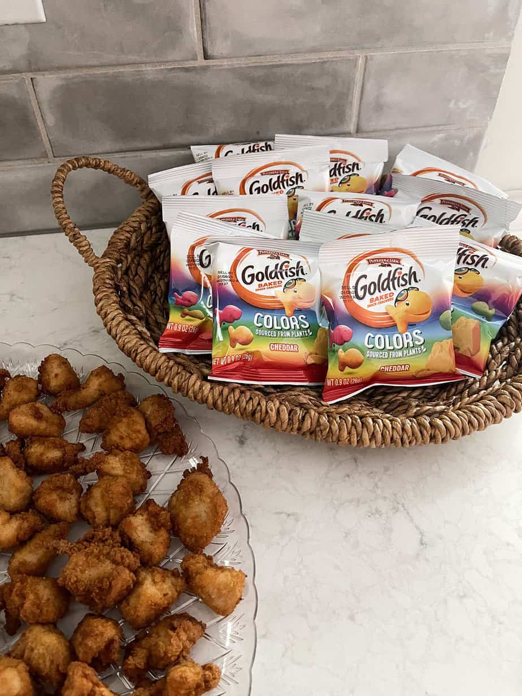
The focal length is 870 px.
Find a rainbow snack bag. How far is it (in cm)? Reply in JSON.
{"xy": [388, 310], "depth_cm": 68.7}
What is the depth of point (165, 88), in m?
0.772
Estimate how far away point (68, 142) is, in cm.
79.7
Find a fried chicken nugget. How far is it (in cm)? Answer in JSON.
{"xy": [197, 507], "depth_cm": 61.0}
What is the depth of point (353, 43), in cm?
76.4
